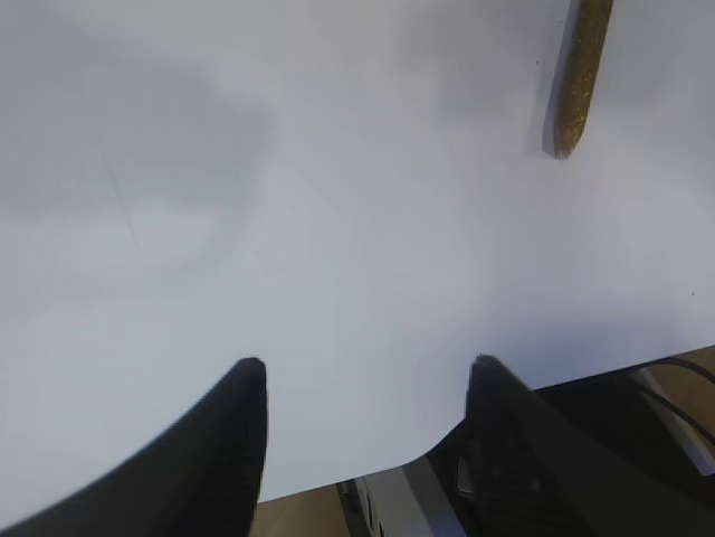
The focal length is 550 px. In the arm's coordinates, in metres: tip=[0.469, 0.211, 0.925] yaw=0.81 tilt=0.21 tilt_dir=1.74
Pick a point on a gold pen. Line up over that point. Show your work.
Gold pen: at (581, 78)
Spot straight below the gripper: (322, 252)
Error right in the image ≈ 0.121 m
Error up in the image ≈ 0.083 m
Image right, in the arm's axes = (cos(yaw), sin(yaw)) = (cos(0.81), sin(0.81)) = (0.689, 0.724)
Image up, in the arm's axes = (-sin(yaw), cos(yaw)) = (-0.724, 0.689)
Move = error right × image right + error up × image up = 0.121 × (0.689, 0.724) + 0.083 × (-0.724, 0.689) = (0.023, 0.145) m
New position = tip + move = (0.469, 0.211) + (0.023, 0.145) = (0.492, 0.356) m
Distance to move = √(0.023² + 0.145²) = 0.147 m
Lined up before the move (within 0.02 m)? 0.147 ≥ 0.02, so no
